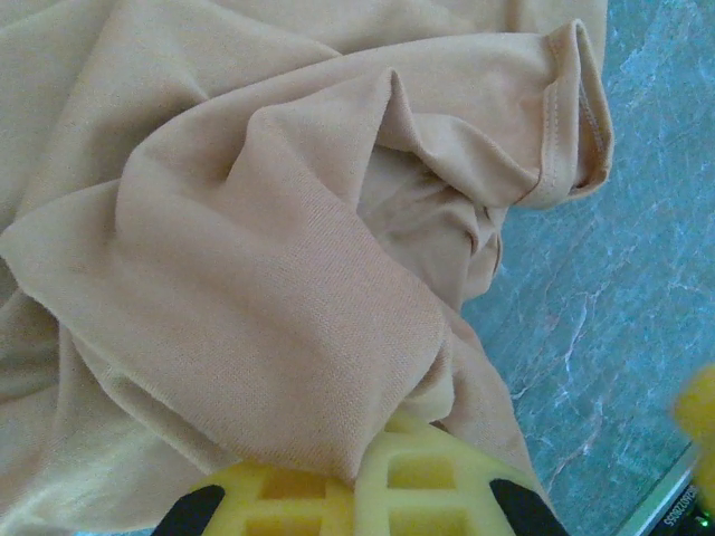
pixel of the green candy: can't see any green candy
the t-shirt at pixel (256, 257) observed depth (inches): 2.9
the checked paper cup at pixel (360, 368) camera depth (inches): not found
